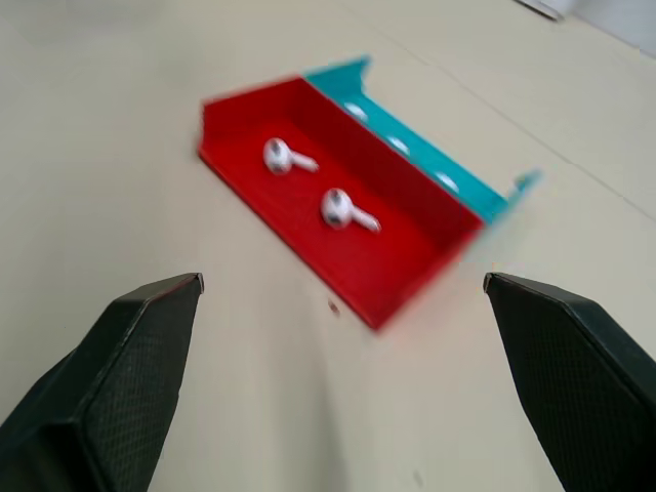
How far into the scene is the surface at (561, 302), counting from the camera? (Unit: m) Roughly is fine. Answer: 0.07 m
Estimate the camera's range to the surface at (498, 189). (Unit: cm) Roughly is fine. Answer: 30 cm
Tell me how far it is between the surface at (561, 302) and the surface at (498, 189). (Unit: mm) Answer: 251 mm
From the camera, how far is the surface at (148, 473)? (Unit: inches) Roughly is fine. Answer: 3 in
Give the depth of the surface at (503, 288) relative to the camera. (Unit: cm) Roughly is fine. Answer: 10 cm
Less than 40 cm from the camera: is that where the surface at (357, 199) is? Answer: Yes
